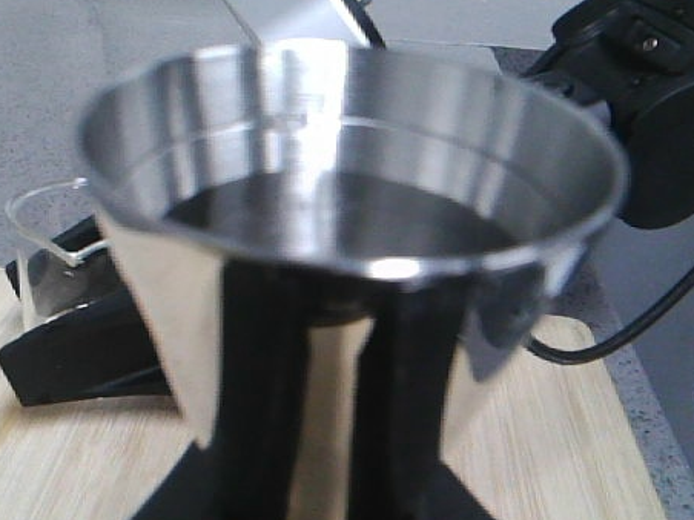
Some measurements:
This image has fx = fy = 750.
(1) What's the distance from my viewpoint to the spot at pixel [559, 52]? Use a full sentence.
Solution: From the lens, the spot at pixel [559, 52] is about 285 mm away.
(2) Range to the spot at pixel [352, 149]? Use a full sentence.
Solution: The distance from the camera to the spot at pixel [352, 149] is 97 mm.
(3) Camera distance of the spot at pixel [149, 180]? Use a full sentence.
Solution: Looking through the camera, the spot at pixel [149, 180] is about 83 mm away.
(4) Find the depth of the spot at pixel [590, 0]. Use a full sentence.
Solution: The distance from the camera to the spot at pixel [590, 0] is 285 mm.
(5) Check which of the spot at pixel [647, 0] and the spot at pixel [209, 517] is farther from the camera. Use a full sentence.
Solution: In terms of distance to the camera, between the spot at pixel [647, 0] and the spot at pixel [209, 517] the larger belongs to the spot at pixel [647, 0].
